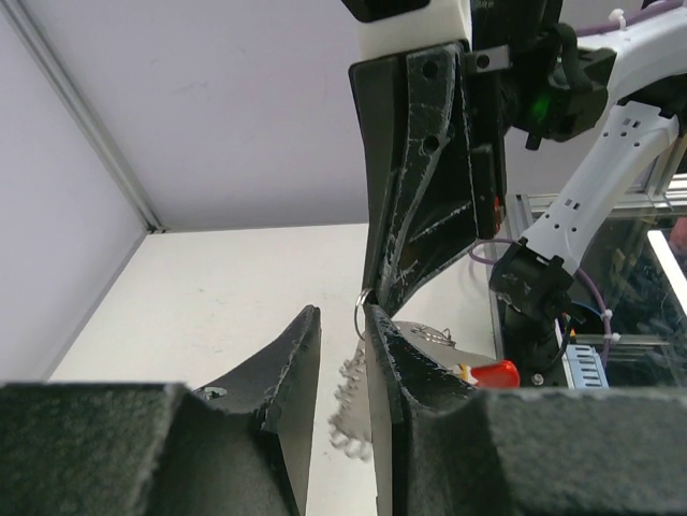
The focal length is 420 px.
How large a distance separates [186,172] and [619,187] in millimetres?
748

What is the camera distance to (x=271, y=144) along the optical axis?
771mm

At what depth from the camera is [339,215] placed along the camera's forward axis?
0.869 meters

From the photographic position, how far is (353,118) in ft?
2.308

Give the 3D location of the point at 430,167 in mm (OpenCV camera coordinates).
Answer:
(40, -43, 191)

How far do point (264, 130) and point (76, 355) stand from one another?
50.5cm

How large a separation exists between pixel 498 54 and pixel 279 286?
1.945ft

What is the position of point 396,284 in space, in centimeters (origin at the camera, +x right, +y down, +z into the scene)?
(2.4, 1.0, 19.0)

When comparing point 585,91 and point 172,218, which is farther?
point 172,218

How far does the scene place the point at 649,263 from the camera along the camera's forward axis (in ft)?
2.056

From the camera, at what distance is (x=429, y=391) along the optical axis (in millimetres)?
75

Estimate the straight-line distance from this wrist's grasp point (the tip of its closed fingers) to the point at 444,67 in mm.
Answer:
117

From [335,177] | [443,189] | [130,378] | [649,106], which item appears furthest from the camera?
[335,177]

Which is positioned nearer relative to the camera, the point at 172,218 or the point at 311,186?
the point at 311,186

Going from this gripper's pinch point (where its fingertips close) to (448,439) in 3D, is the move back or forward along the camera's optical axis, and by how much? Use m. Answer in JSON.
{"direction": "back", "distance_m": 0.107}

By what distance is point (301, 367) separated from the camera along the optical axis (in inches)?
3.54

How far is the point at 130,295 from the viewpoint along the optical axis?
31.24 inches

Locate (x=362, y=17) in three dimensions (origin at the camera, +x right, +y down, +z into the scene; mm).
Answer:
(9, -118, 203)

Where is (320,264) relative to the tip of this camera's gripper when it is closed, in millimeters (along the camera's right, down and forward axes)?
(-42, -13, 605)

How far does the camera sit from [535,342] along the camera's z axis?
21.61 inches

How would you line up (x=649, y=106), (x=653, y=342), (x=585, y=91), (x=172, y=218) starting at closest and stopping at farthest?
(x=585, y=91) → (x=649, y=106) → (x=653, y=342) → (x=172, y=218)

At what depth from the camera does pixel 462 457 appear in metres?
0.039

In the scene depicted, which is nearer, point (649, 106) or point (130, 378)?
point (649, 106)

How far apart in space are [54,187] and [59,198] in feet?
0.068

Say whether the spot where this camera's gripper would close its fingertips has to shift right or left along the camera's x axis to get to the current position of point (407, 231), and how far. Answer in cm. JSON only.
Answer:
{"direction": "right", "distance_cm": 2.9}

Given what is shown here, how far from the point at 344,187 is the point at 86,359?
1.782 ft

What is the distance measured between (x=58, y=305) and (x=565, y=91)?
0.824 meters
